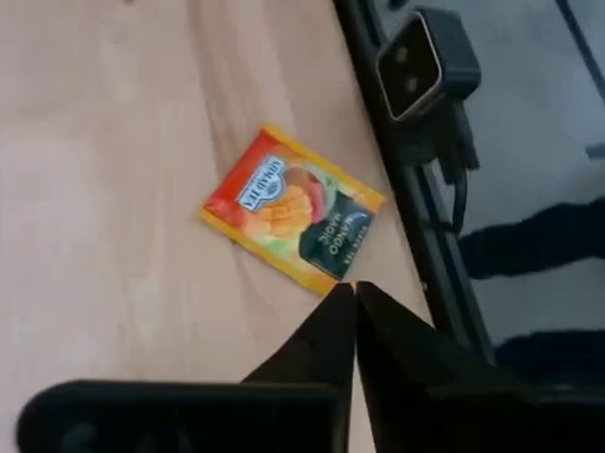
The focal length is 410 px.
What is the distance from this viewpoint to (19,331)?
0.16 metres

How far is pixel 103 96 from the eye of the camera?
0.20 m

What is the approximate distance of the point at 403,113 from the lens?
0.731 feet

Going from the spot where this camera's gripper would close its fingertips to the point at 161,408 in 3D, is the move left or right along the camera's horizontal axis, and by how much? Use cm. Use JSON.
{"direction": "left", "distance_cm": 2.3}

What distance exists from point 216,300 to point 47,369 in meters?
0.07

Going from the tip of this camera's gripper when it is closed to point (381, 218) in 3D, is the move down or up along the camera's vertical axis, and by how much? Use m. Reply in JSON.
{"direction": "up", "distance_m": 0.025}

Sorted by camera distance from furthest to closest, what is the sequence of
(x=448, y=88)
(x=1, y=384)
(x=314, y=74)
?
1. (x=314, y=74)
2. (x=448, y=88)
3. (x=1, y=384)

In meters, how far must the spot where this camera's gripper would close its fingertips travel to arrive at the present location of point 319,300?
0.09

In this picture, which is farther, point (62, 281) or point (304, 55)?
point (304, 55)

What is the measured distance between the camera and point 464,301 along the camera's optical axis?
22.3 cm

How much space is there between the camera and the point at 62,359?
15.9cm

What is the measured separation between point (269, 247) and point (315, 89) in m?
0.10

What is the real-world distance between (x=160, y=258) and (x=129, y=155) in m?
0.05

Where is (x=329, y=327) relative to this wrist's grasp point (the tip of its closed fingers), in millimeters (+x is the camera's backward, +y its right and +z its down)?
(32, -5, -1)

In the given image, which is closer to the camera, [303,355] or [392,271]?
[303,355]

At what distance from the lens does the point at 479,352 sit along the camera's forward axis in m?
0.21

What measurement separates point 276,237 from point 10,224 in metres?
0.11

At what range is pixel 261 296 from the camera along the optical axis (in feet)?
0.63

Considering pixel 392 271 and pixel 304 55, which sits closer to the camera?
pixel 392 271

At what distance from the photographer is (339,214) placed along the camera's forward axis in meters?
0.21

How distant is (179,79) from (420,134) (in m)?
0.14

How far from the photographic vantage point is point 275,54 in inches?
9.46

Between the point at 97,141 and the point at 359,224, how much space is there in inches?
5.29

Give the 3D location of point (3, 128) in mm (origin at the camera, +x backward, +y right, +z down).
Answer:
(-180, -133, -43)

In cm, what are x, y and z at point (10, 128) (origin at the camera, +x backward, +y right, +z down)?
(-18.1, -13.0, -4.4)

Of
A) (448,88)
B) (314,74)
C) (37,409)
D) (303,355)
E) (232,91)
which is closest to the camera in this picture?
(37,409)

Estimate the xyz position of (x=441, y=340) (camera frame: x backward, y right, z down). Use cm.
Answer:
(-7.1, 2.4, 2.0)
